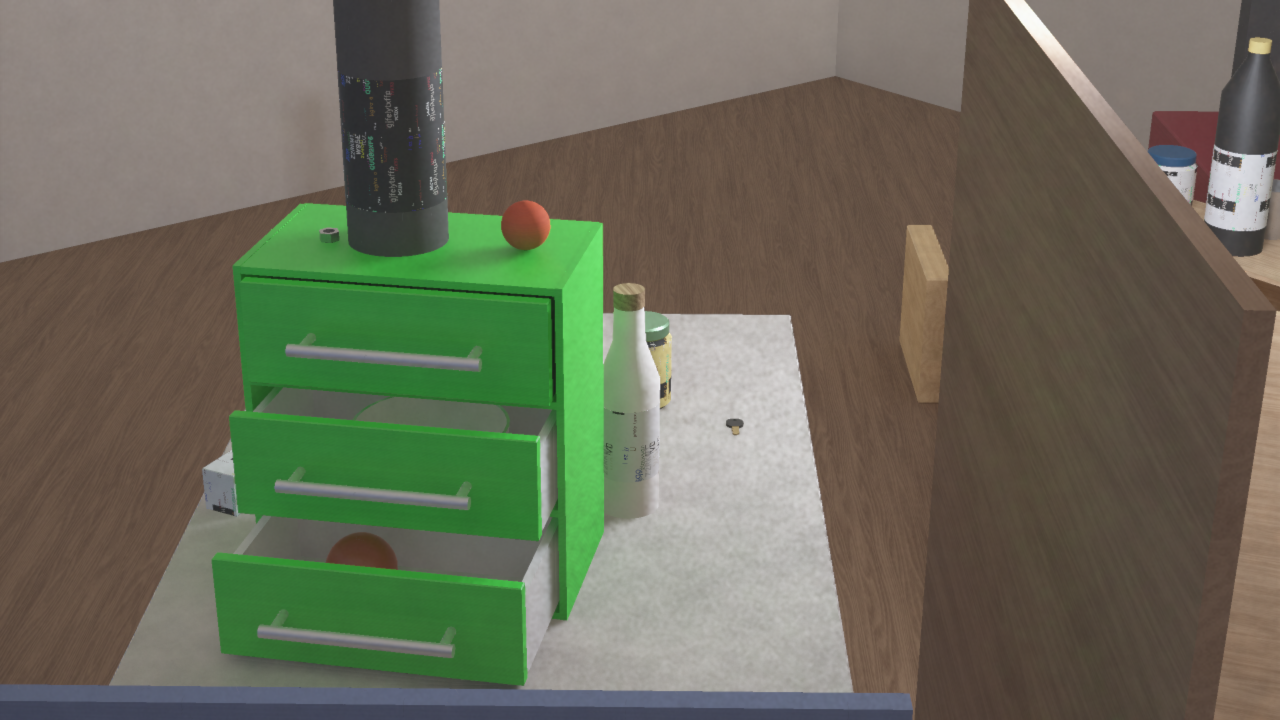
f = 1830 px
- Work out whether the bottle at (x=630, y=411) or the surface at (x=218, y=57) is the more distant one. Tell me briefly.
- Looks like the surface at (x=218, y=57).
- Give me the direct distance from the nut at (x=329, y=235) to the ball at (x=525, y=225). Use m. Tell me briefly.
- Roughly 0.18 m.
- The surface at (x=332, y=192) vs the nut at (x=329, y=235), which is nearer the lens? Tell me briefly.
- Going with the nut at (x=329, y=235).
- I'd like to know the distance between the bottle at (x=630, y=411) and the surface at (x=460, y=98). Use m. Tell me briefly.
- approx 3.80 m
- I need to know which is nearer the camera, the surface at (x=460, y=98) or the ball at (x=525, y=225). Tell me briefly.
- The ball at (x=525, y=225) is nearer the lens.
